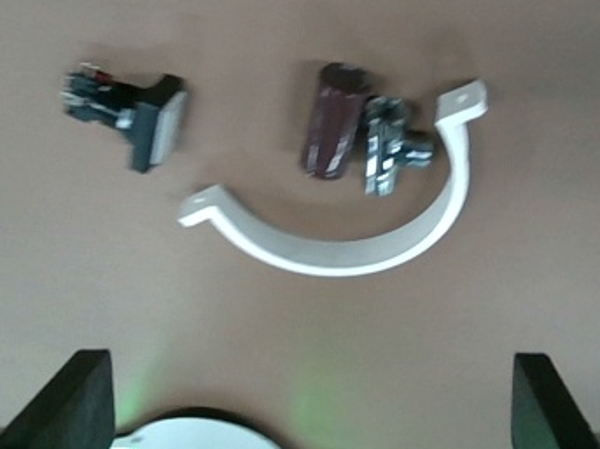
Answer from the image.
Input: Estimate the left/right move needed to align the gripper with the white curved strip.
Output: Left 2.4 centimeters
Input: Question for the scene: gripper goes 20 centimeters ahead in its facing direction — is the white curved strip still beyond it? Return a boolean.
Output: True
